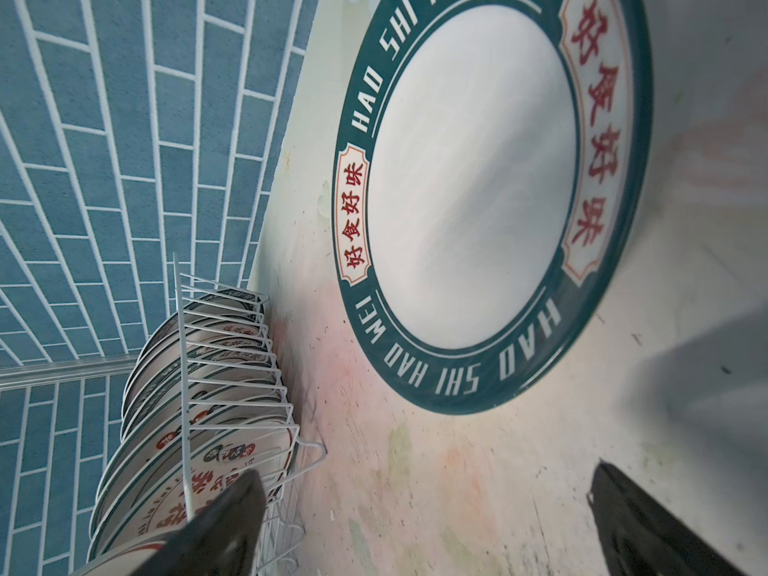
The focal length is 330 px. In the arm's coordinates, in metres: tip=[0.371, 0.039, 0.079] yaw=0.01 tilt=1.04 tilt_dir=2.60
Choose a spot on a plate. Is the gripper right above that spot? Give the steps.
Plate: at (157, 510)
Where the gripper would land: (557, 429)
Error right in the image ≈ -0.288 m
Error up in the image ≈ -0.122 m
Image right, in the arm's axes = (cos(yaw), sin(yaw)) = (cos(0.01), sin(0.01)) = (1.000, 0.010)
Image up, in the arm's axes = (-sin(yaw), cos(yaw)) = (-0.010, 1.000)
Move = error right × image right + error up × image up = -0.288 × (1.000, 0.010) + (-0.122) × (-0.010, 1.000) = (-0.287, -0.125) m
New position = tip + move = (0.371, 0.039) + (-0.287, -0.125) = (0.084, -0.086) m
Distance to move = √((-0.287)² + (-0.125)²) = 0.313 m
Lined up (within 0.02 m)? 0.313 ≥ 0.02, so no
